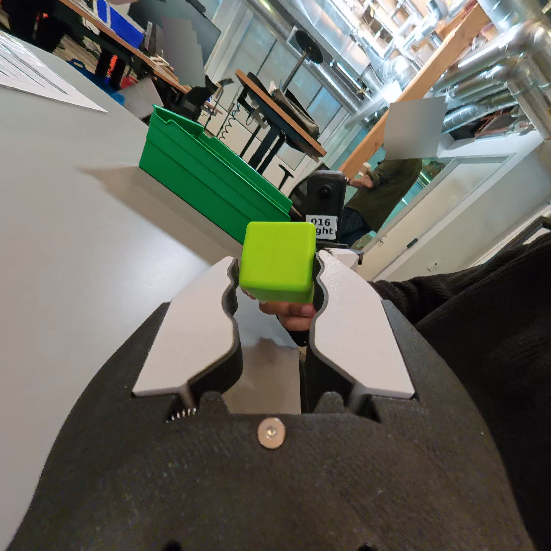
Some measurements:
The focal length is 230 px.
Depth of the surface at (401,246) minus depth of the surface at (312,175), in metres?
approximately 3.09 m
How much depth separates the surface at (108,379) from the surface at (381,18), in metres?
approximately 3.14 m
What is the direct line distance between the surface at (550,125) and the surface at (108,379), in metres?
approximately 3.35 m
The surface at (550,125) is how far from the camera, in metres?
approximately 1.98 m
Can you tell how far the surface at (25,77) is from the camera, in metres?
approximately 0.38 m
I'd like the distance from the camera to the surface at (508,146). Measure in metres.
approximately 2.58 m
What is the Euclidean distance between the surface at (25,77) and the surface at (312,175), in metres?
approximately 0.51 m
